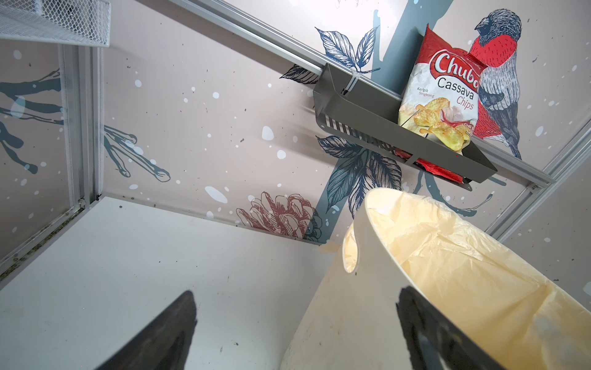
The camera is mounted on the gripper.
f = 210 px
Projected onto the approach axis, the distance from the fingertips to the yellowish plastic bag liner comes to 9 centimetres.
Laterally, the yellowish plastic bag liner lies away from the gripper tips by 26 centimetres right.
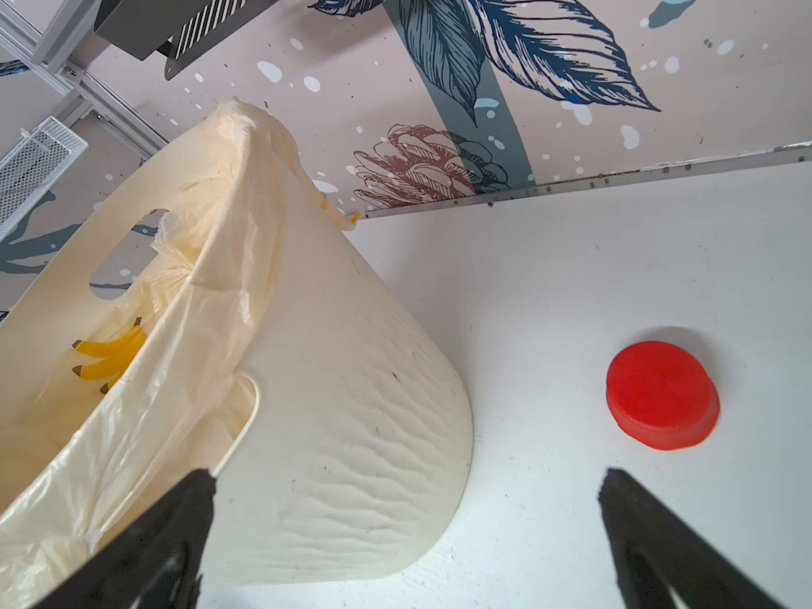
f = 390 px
Projected onto the approach axis, the distance from the fingertips to the red lid comes to 15 centimetres.
Laterally, the red lid lies away from the gripper tips by 18 centimetres right.
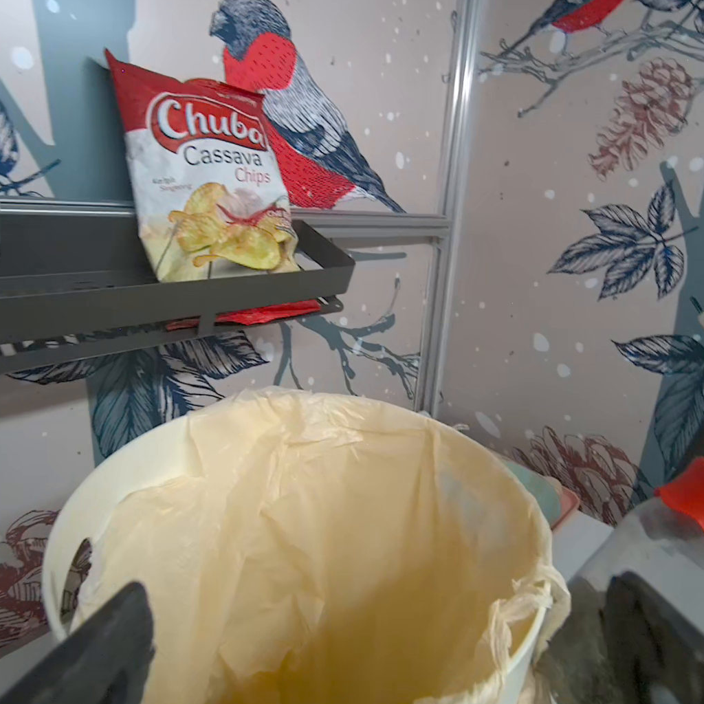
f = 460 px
Projected onto the approach axis, the distance from the fingertips to the yellowish plastic bag liner comes to 21 centimetres.
Laterally, the yellowish plastic bag liner lies away from the gripper tips by 3 centimetres left.
